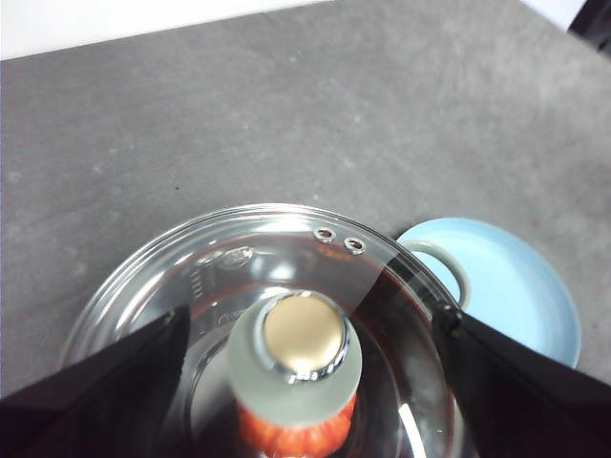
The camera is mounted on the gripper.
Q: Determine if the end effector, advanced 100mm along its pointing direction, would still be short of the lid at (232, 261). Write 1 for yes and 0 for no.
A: 1
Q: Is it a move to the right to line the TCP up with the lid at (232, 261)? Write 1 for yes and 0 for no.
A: 0
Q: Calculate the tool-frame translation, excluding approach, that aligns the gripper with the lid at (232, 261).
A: left: 58mm / down: 61mm
